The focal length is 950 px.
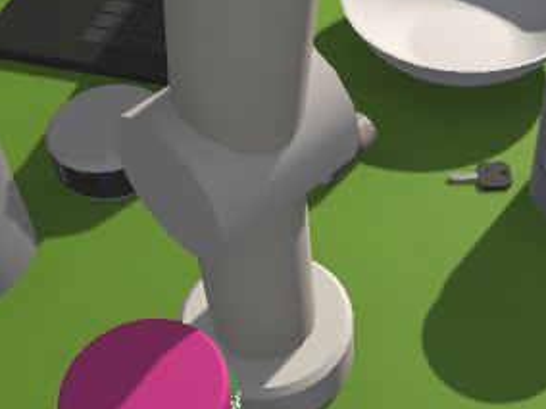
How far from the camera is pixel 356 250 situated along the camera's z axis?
0.596 metres

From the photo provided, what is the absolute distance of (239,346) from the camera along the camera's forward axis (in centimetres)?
50.2

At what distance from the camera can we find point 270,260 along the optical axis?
0.446 m

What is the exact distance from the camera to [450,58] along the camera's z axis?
70.4cm

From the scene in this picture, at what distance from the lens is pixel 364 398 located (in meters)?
0.526

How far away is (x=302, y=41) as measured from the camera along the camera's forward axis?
346 millimetres

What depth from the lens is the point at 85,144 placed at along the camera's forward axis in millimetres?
628

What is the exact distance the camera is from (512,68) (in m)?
0.623

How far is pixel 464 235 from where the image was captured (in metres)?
0.596
